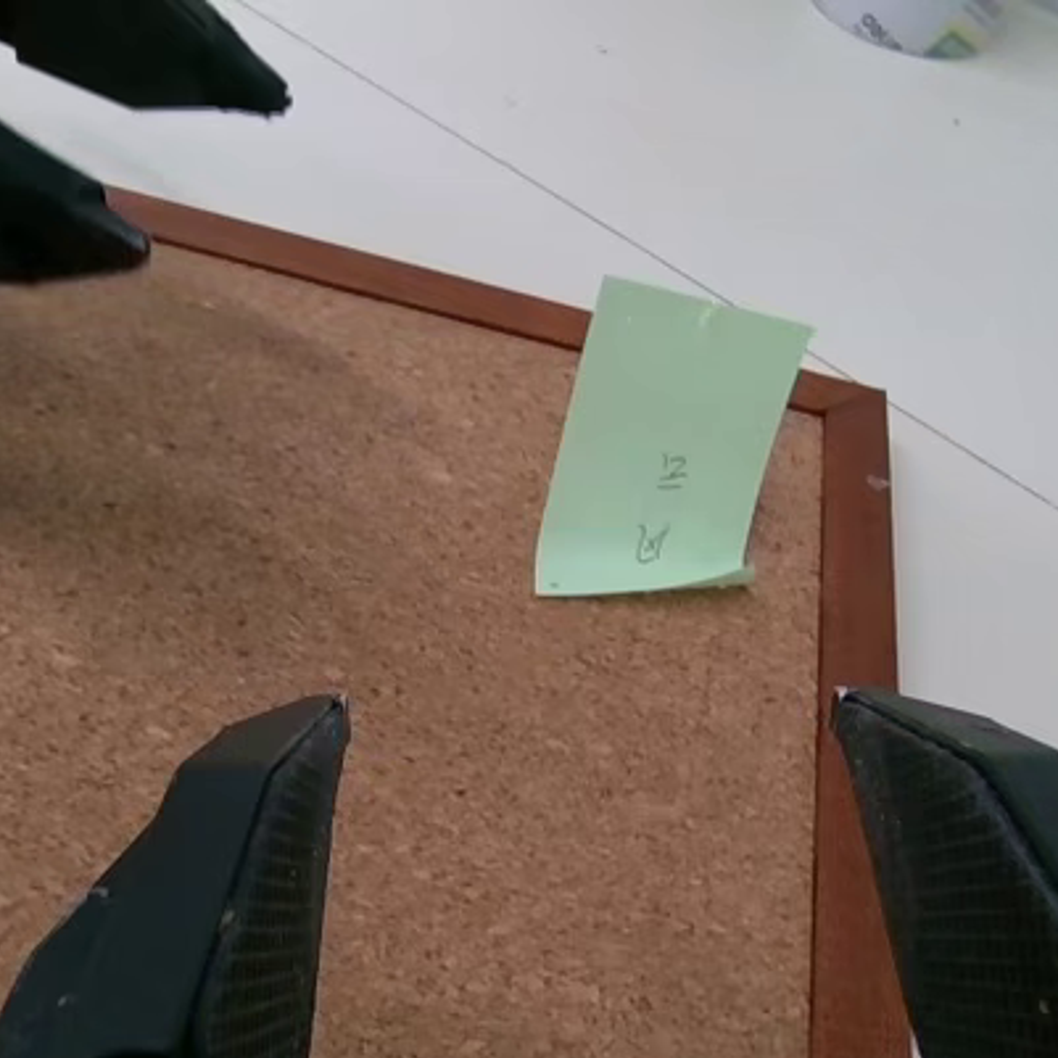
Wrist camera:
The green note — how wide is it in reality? Around 4.7 cm
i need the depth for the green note Around 22.6 cm
